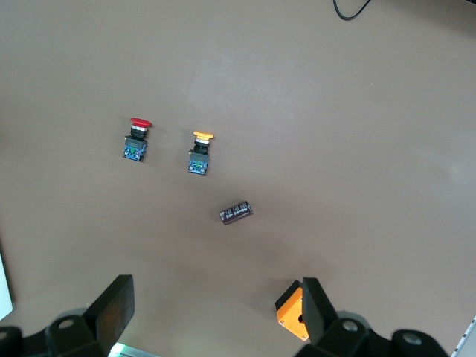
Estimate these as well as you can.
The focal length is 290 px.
### For the small dark block at (236, 212) to end up at the red-capped button, does it shift right or left?
left

### On screen, must the small dark block at (236, 212) move down or up to reach the red-capped button?
up

